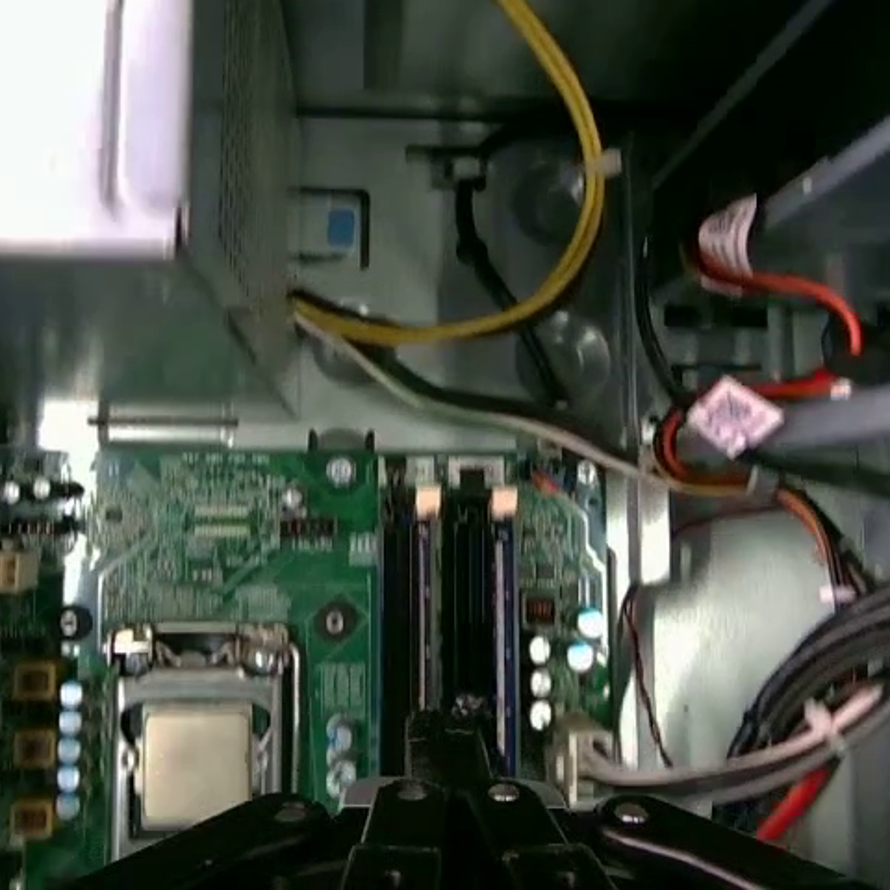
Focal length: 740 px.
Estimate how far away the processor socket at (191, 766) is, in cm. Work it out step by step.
Actual size: about 3.0 cm
Endpoints: (139, 766), (249, 766)
Apparent size = 249 - 139 = 110 px
Depth = focal length * actual size / apparent size = 740 * 3.0 / 110 = 20.2 cm
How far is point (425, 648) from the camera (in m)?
0.207
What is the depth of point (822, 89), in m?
0.148
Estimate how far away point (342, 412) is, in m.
0.227
